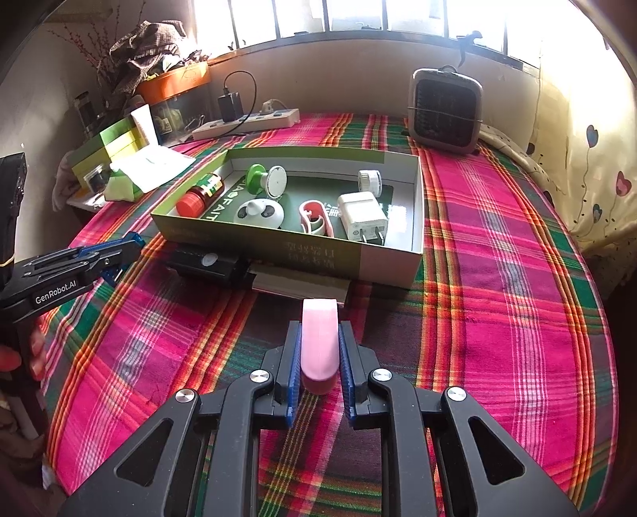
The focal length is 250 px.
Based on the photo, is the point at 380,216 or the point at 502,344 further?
the point at 380,216

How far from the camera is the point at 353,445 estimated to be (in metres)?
0.10

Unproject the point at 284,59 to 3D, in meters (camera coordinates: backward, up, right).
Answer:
(-0.460, 0.536, -0.083)

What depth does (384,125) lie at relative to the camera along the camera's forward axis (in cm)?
41.5

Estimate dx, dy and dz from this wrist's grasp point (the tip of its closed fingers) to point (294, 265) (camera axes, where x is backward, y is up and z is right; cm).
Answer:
(-4.8, 3.8, -1.7)

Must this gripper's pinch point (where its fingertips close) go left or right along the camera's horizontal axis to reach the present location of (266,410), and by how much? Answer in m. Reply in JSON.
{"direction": "left", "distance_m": 0.017}

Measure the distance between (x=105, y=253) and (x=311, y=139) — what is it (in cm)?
34.6

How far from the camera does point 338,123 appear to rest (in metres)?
0.43

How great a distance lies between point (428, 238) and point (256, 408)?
183mm

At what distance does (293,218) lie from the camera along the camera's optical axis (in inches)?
8.69

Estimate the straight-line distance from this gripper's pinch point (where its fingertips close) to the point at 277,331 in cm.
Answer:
3.3

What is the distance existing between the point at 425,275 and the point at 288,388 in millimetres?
133

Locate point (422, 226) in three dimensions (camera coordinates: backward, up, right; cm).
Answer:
(-15.0, 2.7, 7.0)

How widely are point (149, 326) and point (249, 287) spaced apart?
0.09 meters

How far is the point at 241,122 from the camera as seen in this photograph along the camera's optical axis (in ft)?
1.45

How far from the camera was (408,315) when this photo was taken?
148mm

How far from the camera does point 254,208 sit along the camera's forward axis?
199mm

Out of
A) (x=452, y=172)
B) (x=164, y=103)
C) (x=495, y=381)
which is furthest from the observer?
(x=164, y=103)

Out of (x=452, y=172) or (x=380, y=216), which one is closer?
(x=380, y=216)

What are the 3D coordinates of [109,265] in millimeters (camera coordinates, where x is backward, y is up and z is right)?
(-140, 1, -161)

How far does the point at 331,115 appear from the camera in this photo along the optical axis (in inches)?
19.01

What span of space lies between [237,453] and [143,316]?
0.558 feet

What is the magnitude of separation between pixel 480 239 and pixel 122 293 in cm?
34.2

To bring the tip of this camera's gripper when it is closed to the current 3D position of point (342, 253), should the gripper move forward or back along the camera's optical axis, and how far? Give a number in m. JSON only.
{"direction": "forward", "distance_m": 0.025}

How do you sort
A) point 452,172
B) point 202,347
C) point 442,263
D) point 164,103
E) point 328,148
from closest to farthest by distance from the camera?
1. point 202,347
2. point 442,263
3. point 328,148
4. point 452,172
5. point 164,103

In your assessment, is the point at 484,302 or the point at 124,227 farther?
the point at 124,227

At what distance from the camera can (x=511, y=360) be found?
113mm
